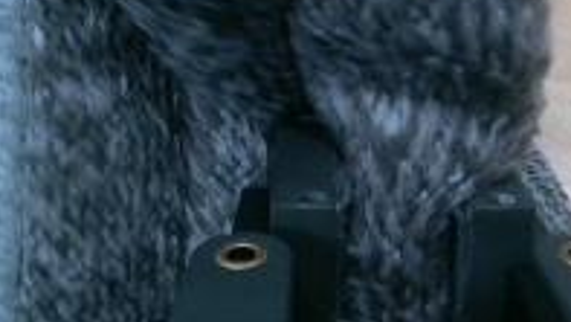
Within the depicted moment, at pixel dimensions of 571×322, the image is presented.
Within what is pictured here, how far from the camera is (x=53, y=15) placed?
8.8 centimetres

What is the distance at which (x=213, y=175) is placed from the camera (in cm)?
9.8

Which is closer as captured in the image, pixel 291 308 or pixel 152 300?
pixel 291 308

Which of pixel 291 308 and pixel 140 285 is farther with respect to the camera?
pixel 140 285

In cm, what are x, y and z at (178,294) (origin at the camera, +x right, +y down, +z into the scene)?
(-1.1, 1.3, 6.5)

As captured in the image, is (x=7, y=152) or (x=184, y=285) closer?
(x=184, y=285)

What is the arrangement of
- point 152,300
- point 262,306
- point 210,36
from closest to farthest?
point 262,306
point 210,36
point 152,300

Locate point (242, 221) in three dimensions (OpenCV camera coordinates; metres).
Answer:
(-0.006, 0.008, 0.085)

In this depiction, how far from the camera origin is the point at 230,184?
97 millimetres

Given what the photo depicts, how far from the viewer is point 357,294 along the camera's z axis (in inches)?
3.24

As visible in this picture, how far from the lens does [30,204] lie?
0.095 metres

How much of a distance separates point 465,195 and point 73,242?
0.057 m

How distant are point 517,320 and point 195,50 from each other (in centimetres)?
5.4

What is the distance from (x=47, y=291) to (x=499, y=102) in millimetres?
71

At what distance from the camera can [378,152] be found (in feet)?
0.259

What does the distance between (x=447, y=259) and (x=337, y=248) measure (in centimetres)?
1.5

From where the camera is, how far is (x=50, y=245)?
96 mm

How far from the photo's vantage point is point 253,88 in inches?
3.53

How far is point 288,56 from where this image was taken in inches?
3.36

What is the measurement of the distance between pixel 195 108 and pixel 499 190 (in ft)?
0.149

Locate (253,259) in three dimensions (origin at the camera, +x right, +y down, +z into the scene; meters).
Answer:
(-0.003, 0.011, 0.072)

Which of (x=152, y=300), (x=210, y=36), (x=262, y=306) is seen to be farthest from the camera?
(x=152, y=300)
